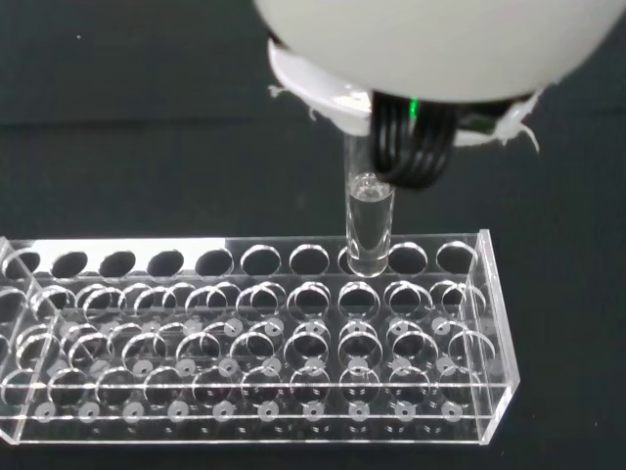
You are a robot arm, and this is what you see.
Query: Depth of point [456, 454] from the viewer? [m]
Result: ~0.298 m.
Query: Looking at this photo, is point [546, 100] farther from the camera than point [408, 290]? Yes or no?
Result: Yes.
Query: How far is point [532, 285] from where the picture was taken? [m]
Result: ~0.358 m.
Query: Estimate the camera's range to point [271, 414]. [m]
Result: ~0.311 m.
